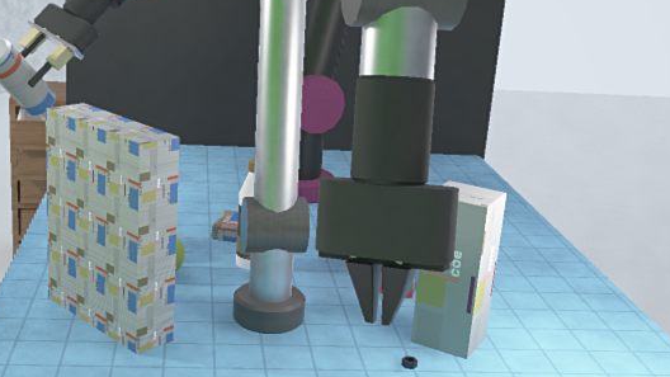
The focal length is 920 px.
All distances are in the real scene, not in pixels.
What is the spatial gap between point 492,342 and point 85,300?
0.504 metres

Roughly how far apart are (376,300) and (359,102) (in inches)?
5.71

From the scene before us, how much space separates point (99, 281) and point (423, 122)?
1.849ft

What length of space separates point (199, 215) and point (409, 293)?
41.9cm

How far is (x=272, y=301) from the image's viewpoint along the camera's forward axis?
44.19 inches

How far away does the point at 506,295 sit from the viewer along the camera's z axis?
4.257ft

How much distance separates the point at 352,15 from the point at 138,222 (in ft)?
1.453

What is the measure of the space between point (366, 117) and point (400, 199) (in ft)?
0.205

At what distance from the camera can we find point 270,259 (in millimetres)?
1106

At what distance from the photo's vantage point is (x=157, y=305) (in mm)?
1045

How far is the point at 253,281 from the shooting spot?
1125 millimetres

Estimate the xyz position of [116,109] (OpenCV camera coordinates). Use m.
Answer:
(-0.450, -0.162, 1.858)

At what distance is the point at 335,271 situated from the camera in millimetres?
1326

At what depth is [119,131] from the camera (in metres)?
1.006

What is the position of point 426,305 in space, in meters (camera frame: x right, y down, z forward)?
(0.110, 0.140, 1.111)

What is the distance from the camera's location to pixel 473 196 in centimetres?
108.0

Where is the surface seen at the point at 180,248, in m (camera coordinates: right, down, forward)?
(-0.210, 0.082, 1.241)

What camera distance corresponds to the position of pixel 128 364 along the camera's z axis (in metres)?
1.016
